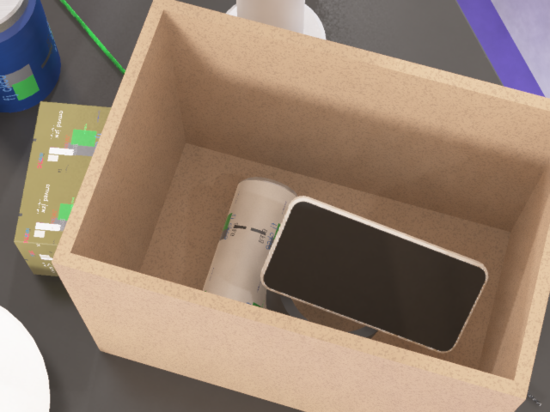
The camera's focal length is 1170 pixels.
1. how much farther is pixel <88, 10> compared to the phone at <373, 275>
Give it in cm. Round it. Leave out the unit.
20
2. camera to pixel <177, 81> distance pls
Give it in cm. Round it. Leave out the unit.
89
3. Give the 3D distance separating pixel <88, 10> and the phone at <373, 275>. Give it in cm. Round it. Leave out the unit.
38
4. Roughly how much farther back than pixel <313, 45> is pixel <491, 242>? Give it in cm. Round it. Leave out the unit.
18
